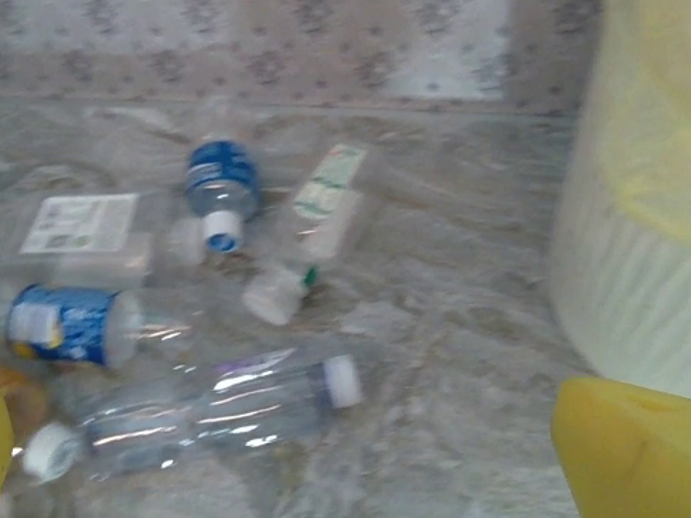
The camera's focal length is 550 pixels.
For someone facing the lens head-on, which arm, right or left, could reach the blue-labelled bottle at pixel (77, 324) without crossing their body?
right

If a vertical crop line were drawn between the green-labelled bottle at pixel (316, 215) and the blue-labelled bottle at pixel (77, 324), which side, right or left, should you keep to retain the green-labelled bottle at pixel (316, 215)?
right

